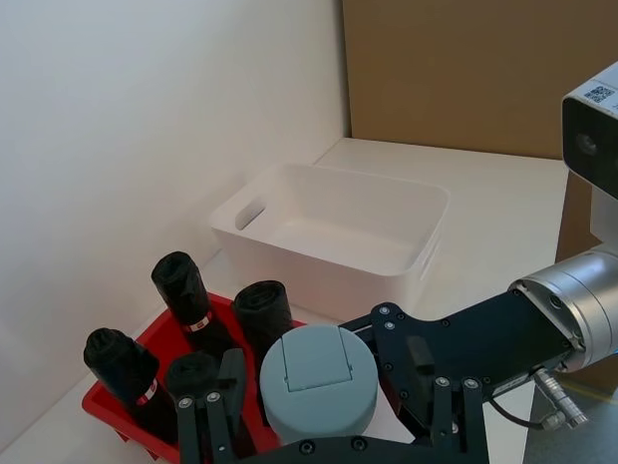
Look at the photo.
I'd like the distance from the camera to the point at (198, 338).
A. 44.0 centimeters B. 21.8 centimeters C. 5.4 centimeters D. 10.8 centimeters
A
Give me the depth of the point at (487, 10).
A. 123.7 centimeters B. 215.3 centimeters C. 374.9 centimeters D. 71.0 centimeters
D
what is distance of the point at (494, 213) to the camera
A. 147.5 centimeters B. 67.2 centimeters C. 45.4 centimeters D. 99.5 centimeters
B
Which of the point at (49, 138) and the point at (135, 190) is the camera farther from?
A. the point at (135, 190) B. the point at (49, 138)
A
